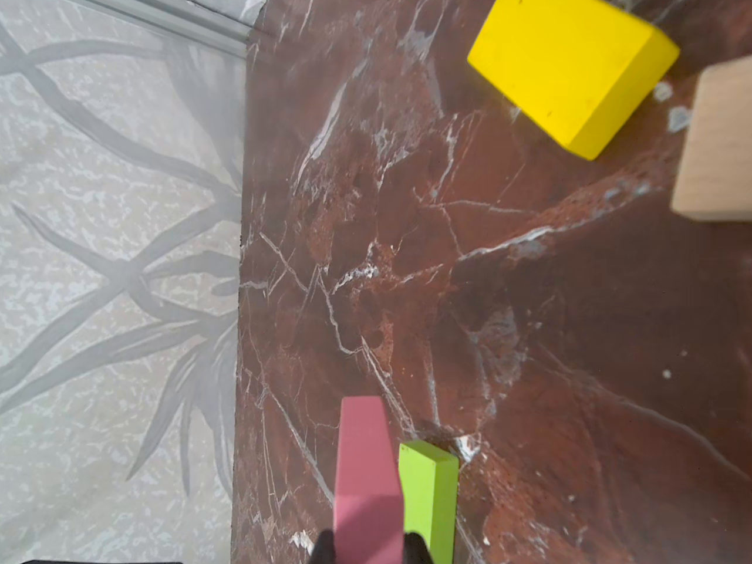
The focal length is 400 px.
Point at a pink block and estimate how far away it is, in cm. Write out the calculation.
Position in the image: (370, 497)
Edges: (334, 507), (403, 507)
Apparent span = 403 - 334 = 69 px
Real span ≈ 1.5 cm
Distance from the camera = focal length × real span / apparent span = 400 × 1.5 / 69 = 8.7 cm
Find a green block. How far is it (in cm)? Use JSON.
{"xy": [428, 468], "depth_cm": 16.2}
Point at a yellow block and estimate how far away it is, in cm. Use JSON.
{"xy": [573, 57], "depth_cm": 11.2}
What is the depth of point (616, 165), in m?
0.116
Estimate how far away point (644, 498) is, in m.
0.108
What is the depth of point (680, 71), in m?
0.103
